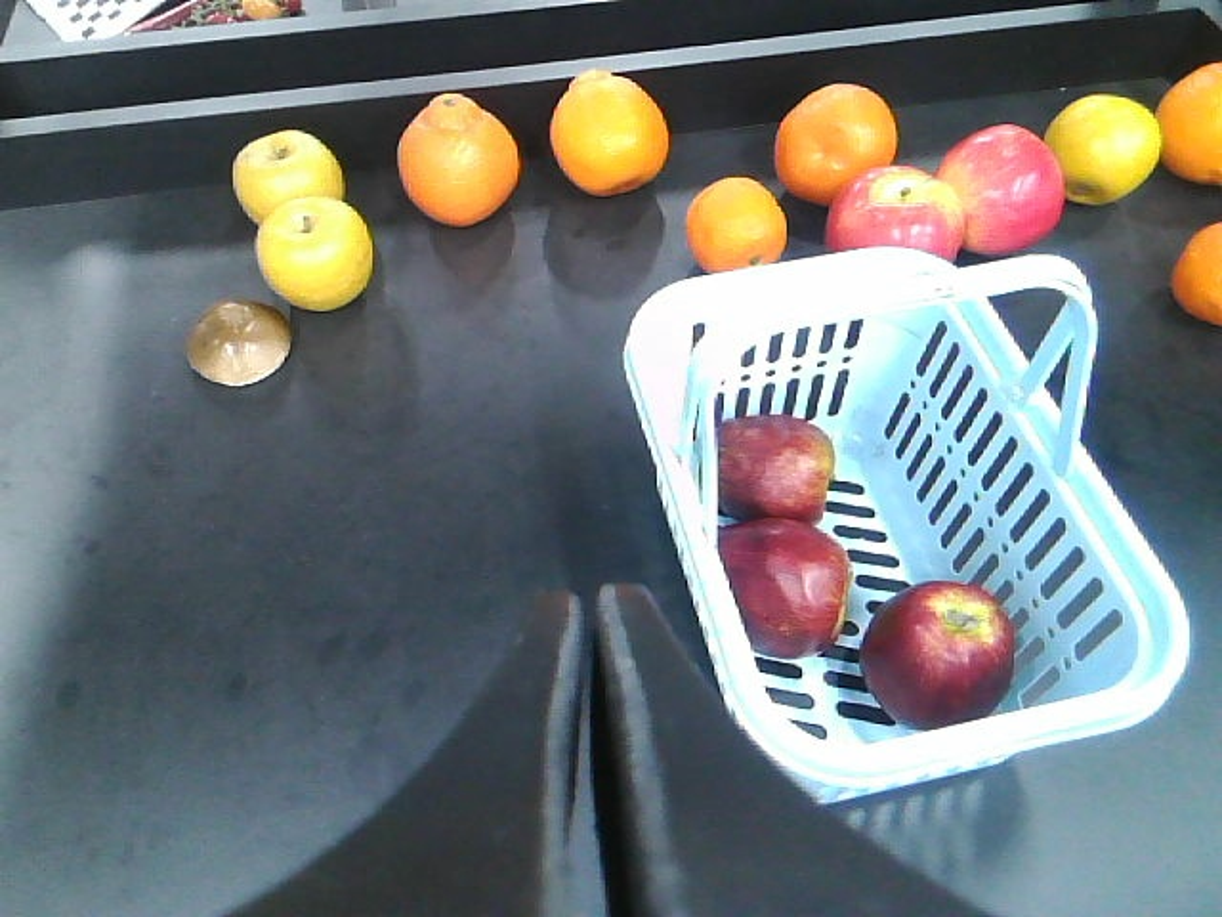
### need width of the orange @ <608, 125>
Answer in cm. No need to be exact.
9 cm

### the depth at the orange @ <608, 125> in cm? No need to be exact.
72 cm

